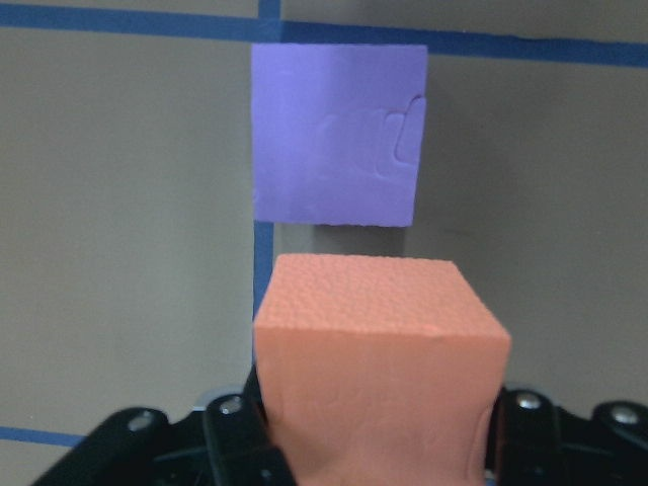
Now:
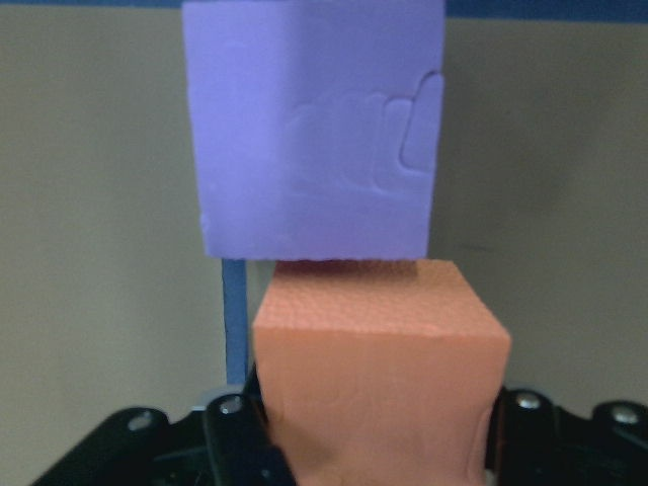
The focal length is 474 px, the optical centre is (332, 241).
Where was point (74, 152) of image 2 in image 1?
[144, 146]
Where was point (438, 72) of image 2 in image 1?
[423, 96]
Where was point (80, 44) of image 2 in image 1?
[156, 64]
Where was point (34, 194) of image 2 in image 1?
[109, 179]
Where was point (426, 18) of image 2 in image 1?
[415, 60]
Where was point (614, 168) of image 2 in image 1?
[564, 173]
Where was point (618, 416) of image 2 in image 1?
on the gripper
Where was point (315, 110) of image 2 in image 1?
[337, 119]
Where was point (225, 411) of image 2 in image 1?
on the gripper
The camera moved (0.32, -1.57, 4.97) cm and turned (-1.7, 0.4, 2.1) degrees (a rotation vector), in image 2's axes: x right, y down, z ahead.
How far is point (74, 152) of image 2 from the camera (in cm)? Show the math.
In image 1: (144, 146)
Lens distortion: small
With the camera's turn undone = (144, 146) rotated by (1.7, -0.4, -2.1) degrees = (135, 138)
Parallax in x = 135 - 74 = 61 px
Pixels from centre = 135 - 332 = -197 px
Depth = (focal length * move right - pixels from centre * move ahead) / parallax = (474 * 0.32 - (-197) * 4.97) / 61 = (151.68 - (-979.09)) / 61 = 1130.77 / 61 = 18.5 cm
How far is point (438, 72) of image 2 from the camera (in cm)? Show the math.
In image 1: (423, 96)
Lens distortion: small
With the camera's turn undone = (423, 96) rotated by (1.7, -0.4, -2.1) degrees = (415, 77)
Parallax in x = 415 - 438 = -23 px
Pixels from centre = 415 - 332 = 83 px
Depth = (focal length * move right - pixels from centre * move ahead) / parallax = (474 * 0.32 - 83 * 4.97) / (-23) = (151.68 - 412.51) / (-23) = -260.83 / (-23) = 11.3 cm
